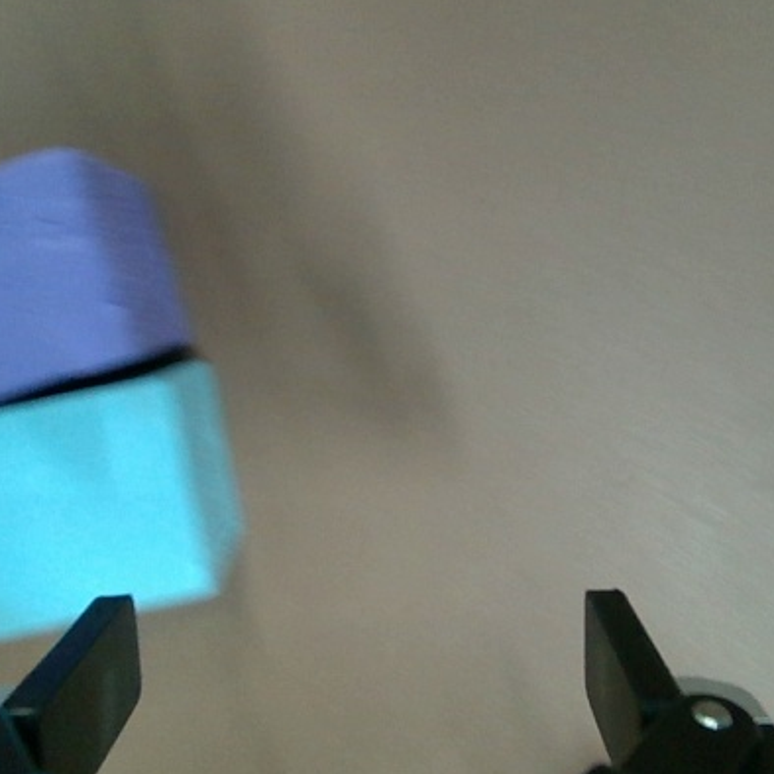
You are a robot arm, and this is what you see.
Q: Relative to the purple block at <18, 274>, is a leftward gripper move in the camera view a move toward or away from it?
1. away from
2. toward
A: 2. toward
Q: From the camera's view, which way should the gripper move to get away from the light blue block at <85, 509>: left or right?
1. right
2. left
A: 1. right
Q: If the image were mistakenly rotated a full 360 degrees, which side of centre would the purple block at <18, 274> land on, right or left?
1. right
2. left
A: 2. left
